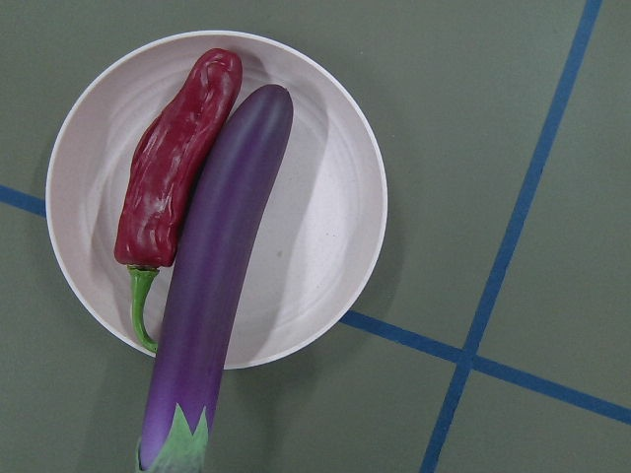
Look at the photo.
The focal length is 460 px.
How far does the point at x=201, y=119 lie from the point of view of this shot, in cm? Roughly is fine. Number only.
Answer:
26
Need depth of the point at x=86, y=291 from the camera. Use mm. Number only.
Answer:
267
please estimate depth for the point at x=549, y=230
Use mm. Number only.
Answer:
303
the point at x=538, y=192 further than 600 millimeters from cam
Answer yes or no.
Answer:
no
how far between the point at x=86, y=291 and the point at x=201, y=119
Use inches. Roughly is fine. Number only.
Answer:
5
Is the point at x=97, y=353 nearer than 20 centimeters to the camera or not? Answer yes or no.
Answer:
no
